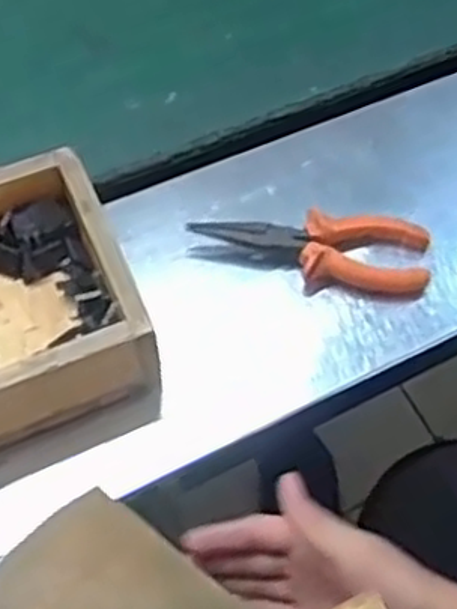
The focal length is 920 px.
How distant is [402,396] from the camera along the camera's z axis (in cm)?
148.1

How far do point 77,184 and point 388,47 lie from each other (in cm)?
30.6

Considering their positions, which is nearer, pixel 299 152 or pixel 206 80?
pixel 299 152

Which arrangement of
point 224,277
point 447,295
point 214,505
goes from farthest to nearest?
point 214,505 → point 224,277 → point 447,295

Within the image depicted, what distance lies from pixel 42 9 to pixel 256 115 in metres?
0.20

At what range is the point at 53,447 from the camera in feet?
1.82

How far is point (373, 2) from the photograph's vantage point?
0.74 m

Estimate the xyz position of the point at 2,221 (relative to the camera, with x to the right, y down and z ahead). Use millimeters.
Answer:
(-140, -53, 593)

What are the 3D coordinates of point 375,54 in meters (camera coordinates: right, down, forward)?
(0.118, -0.202, 0.727)

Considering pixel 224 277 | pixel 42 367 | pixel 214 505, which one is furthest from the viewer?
pixel 214 505

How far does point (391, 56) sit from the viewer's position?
2.391 feet

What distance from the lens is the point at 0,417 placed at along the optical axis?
1.705 ft

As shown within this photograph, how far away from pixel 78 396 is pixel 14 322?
77 mm

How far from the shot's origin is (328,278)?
59.6 cm

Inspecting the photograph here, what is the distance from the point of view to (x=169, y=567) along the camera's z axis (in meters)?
0.50

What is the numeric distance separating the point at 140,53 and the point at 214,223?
0.643 feet

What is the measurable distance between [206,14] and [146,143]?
0.442 feet

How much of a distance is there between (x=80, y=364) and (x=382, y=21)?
400mm

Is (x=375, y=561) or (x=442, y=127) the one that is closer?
(x=375, y=561)

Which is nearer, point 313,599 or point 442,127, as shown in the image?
point 313,599

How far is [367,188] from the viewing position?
2.118 feet

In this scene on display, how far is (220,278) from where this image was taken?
28.91 inches

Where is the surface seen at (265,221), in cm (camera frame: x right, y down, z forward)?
(2.6, -5.7, 63.3)
